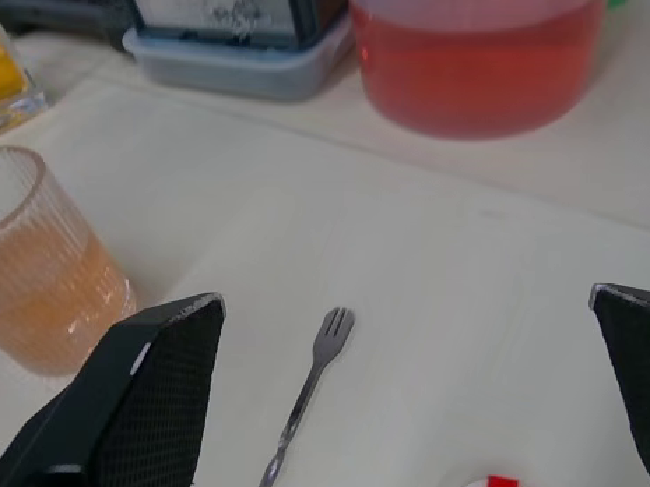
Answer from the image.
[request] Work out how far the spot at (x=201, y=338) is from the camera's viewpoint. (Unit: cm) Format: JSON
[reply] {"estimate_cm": 9.2}
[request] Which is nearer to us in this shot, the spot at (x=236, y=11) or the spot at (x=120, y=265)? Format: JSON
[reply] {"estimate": "spot at (x=120, y=265)"}
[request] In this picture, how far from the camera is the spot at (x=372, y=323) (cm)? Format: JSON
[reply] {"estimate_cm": 26.2}
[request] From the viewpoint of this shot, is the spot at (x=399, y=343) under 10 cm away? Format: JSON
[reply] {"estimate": false}
